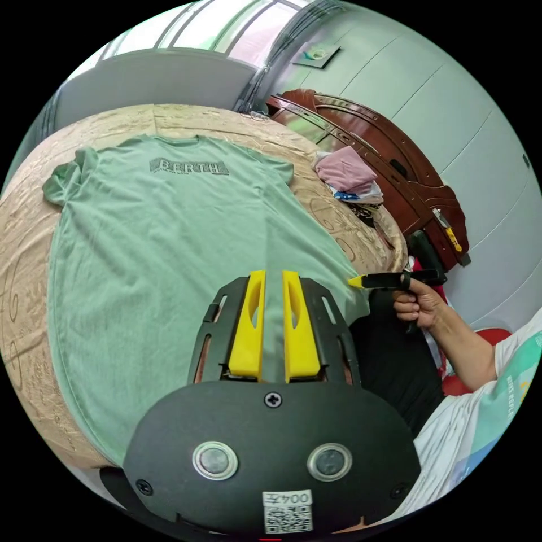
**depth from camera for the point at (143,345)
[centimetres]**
Close to 12.8 centimetres.

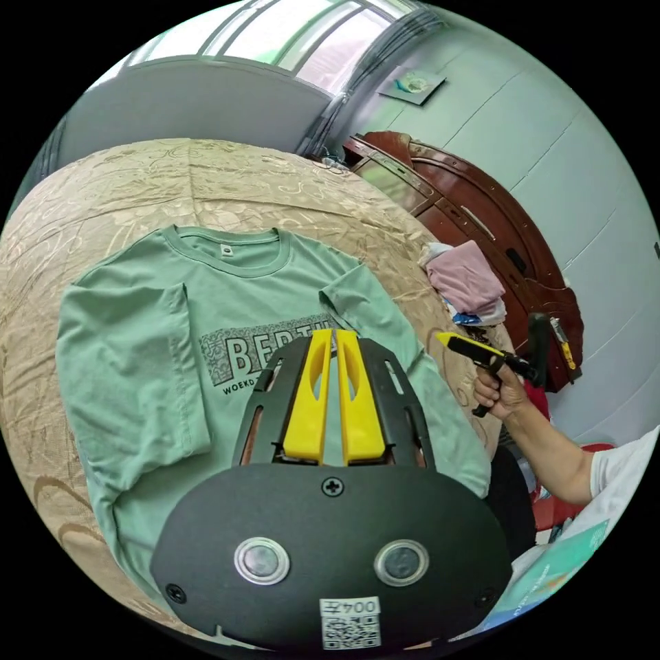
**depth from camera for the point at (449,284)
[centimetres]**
Close to 63.4 centimetres.

